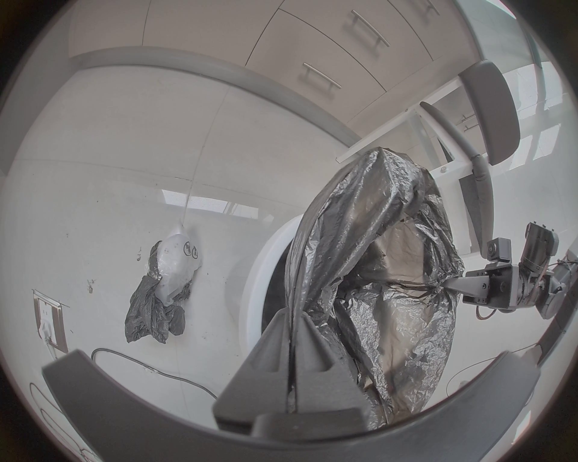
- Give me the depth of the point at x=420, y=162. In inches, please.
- 28.0 in from the camera.
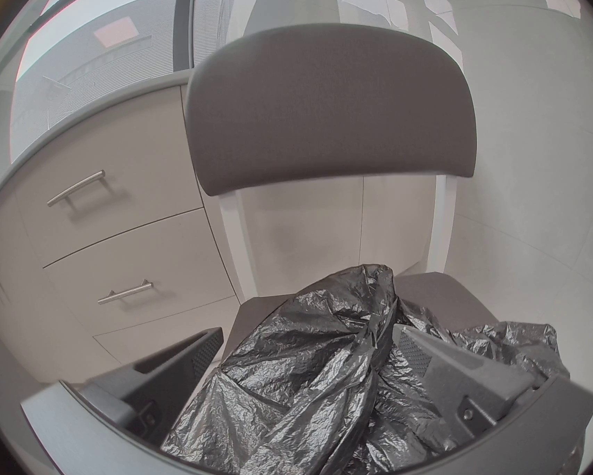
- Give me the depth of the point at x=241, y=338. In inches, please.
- 8.1 in from the camera.
